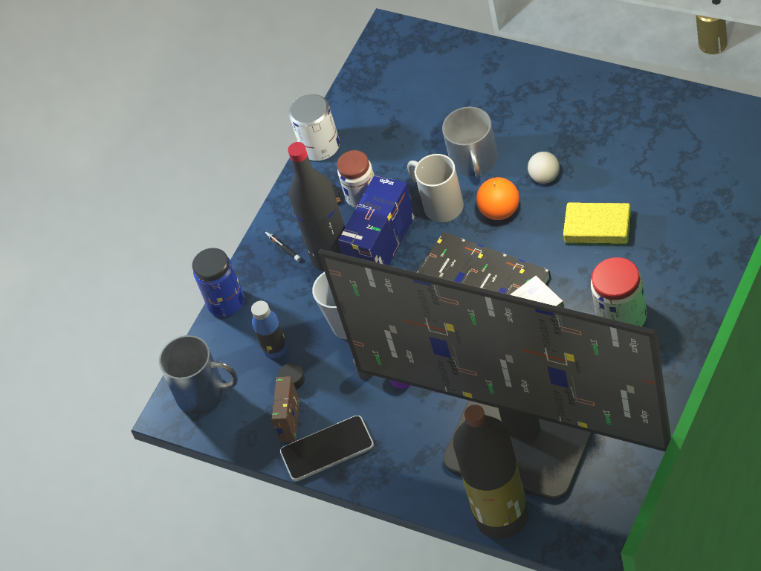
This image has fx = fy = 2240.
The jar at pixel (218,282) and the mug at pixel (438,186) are 0.42 m apart.
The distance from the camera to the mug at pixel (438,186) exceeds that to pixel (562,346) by 0.53 m.
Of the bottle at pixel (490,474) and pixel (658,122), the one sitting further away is pixel (658,122).
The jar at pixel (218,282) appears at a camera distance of 3.86 m.
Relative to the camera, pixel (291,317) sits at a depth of 3.91 m.
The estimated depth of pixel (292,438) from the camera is 3.75 m.
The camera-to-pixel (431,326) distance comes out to 3.47 m.
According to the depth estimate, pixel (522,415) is 3.61 m from the camera.
